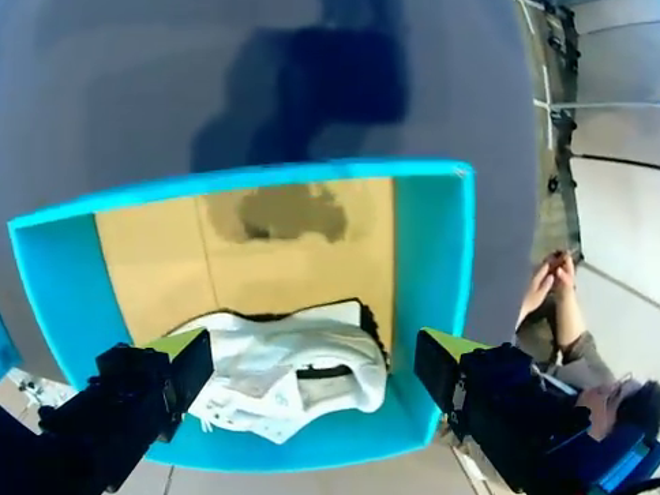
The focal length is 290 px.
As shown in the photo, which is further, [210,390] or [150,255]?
[150,255]

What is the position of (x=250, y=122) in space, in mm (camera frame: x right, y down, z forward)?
(-81, -127, 265)

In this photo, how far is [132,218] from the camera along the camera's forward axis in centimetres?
27.0

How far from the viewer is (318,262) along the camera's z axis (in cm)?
31.5

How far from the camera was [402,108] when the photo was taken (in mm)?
281

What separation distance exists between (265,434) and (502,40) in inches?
21.94

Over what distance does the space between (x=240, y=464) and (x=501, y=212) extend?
1.445 ft

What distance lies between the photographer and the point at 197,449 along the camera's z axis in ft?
0.802

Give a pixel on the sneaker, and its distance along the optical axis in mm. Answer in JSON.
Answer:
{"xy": [291, 381], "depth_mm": 242}

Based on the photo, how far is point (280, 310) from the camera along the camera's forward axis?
0.326 meters

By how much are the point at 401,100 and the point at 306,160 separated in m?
0.125

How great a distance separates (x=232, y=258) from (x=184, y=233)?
0.197 feet

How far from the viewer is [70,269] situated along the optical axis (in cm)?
21.1

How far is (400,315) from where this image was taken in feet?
1.069

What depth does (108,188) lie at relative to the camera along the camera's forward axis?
0.260 m

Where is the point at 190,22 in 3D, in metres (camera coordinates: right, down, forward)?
(-0.153, -0.245, 0.217)

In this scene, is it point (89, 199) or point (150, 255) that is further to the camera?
point (150, 255)

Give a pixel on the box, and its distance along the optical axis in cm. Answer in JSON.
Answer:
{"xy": [428, 259], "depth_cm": 24.2}
